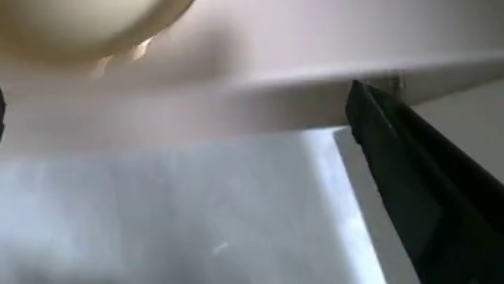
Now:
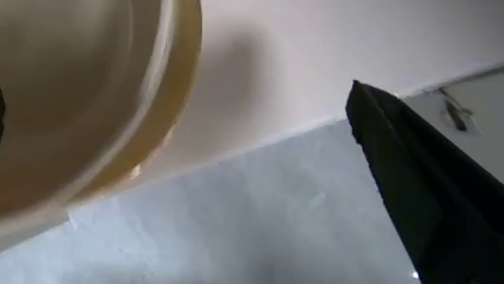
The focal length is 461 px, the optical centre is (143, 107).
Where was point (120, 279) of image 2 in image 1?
[24, 256]
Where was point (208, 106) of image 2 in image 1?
[202, 28]
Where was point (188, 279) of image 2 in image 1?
[95, 268]
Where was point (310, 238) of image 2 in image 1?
[223, 248]
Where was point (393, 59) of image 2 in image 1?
[379, 22]
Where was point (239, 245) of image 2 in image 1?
[153, 243]
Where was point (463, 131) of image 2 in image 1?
hidden
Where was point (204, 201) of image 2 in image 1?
[129, 193]
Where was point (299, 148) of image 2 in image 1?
[231, 160]
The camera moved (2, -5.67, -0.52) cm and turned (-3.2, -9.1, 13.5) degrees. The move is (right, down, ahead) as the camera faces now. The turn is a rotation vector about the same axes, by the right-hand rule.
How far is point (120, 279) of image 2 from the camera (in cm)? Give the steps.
In image 1: (24, 256)
Lens distortion: small
Corrected for the turn = (24, 256) rotated by (3.2, 9.1, -13.5) degrees = (134, 240)
Parallax in y = 240 − 279 = -39 px
Pixels from centre = 240 − 107 = 133 px
Depth = (focal length × move down − pixels from centre × move ahead) / parallax = (461 × (-5.67) − 133 × (-0.52)) / (-39) = (-2613.87 − (-69.16)) / (-39) = -2544.71 / (-39) = 65.2 cm
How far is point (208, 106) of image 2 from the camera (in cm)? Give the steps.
In image 1: (202, 28)
Lens distortion: small
Corrected for the turn = (202, 28) rotated by (3.2, 9.1, -13.5) degrees = (255, -22)
Parallax in y = -22 − 106 = -128 px
Pixels from centre = -22 − 107 = -129 px
Depth = (focal length × move down − pixels from centre × move ahead) / parallax = (461 × (-5.67) − (-129) × (-0.52)) / (-128) = (-2613.87 − 67.08) / (-128) = -2680.95 / (-128) = 20.9 cm
